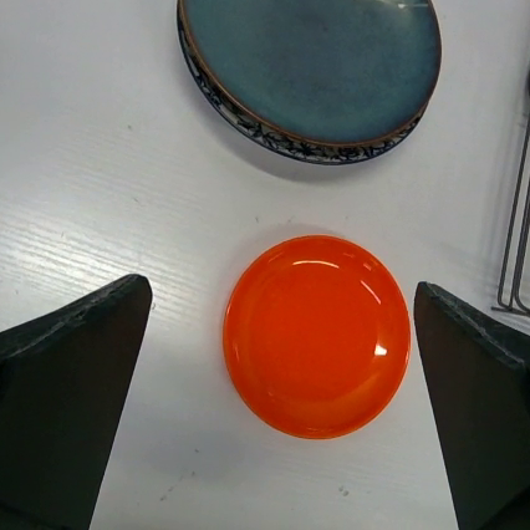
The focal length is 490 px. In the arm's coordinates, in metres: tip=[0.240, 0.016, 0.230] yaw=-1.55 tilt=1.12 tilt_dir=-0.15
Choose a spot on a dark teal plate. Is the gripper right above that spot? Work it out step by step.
Dark teal plate: at (311, 31)
Going straight down, the gripper lands at: (189, 319)
Error right in the image: about 0.078 m
Error up in the image: about 0.226 m
Image right, in the arm's axes = (cos(yaw), sin(yaw)) = (cos(-1.55), sin(-1.55)) = (0.021, -1.000)
Image up, in the arm's axes = (-sin(yaw), cos(yaw)) = (1.000, 0.021)
Move = error right * image right + error up * image up = 0.078 * (0.021, -1.000) + 0.226 * (1.000, 0.021) = (0.228, -0.073) m
Goal = tip + move = (0.240, 0.016) + (0.228, -0.073) = (0.468, -0.057) m
Distance to move = sqrt(0.228^2 + (-0.073)^2) = 0.239 m
Lined up (within 0.02 m)? 0.239 >= 0.02, so no
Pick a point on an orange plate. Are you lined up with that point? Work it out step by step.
Orange plate: at (316, 324)
Going straight down, the gripper lands at: (189, 319)
Error right in the image: about 0.095 m
Error up in the image: about -0.001 m
Image right, in the arm's axes = (cos(yaw), sin(yaw)) = (cos(-1.55), sin(-1.55)) = (0.021, -1.000)
Image up, in the arm's axes = (-sin(yaw), cos(yaw)) = (1.000, 0.021)
Move = error right * image right + error up * image up = 0.095 * (0.021, -1.000) + (-0.001) * (1.000, 0.021) = (0.001, -0.095) m
Goal = tip + move = (0.240, 0.016) + (0.001, -0.095) = (0.241, -0.079) m
Distance to move = sqrt(0.001^2 + (-0.095)^2) = 0.095 m
Lined up (within 0.02 m)? 0.095 >= 0.02, so no
